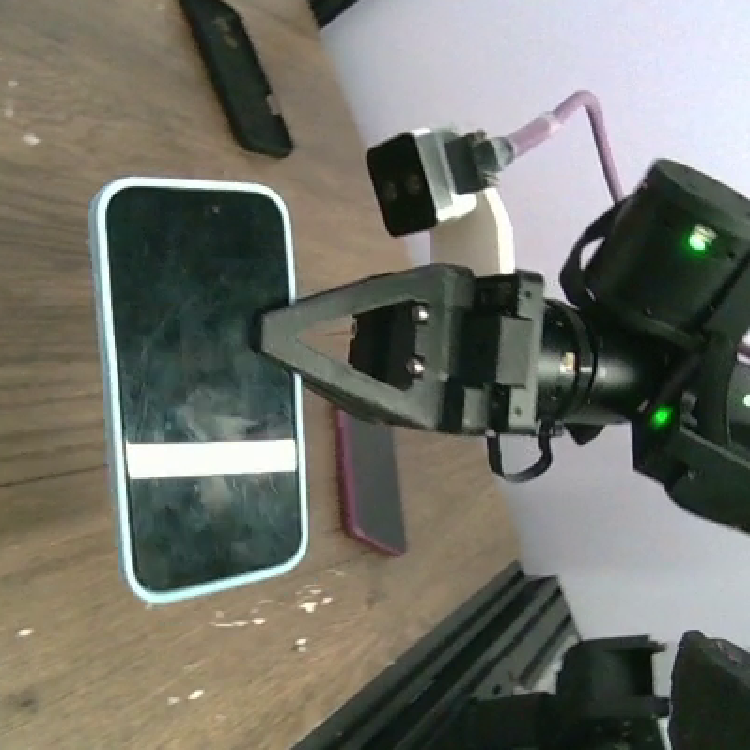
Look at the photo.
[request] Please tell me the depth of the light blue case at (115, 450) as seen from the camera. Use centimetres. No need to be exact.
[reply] 25 cm
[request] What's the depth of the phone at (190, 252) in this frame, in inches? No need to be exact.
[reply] 10 in
